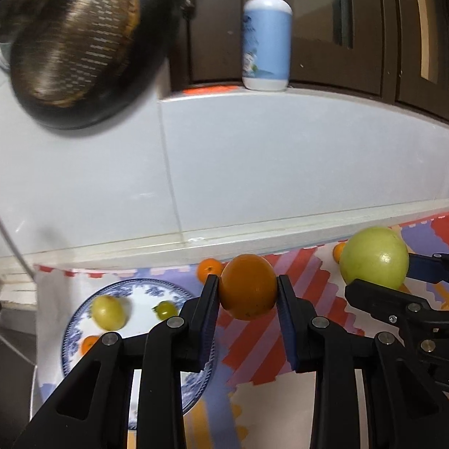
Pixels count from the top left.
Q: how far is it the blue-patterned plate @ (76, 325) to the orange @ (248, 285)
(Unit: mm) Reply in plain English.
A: roughly 293 millimetres
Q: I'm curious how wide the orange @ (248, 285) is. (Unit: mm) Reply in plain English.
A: Something like 31 millimetres.
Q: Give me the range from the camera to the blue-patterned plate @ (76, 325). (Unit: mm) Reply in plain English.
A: The camera is 223 millimetres from the blue-patterned plate @ (76, 325).
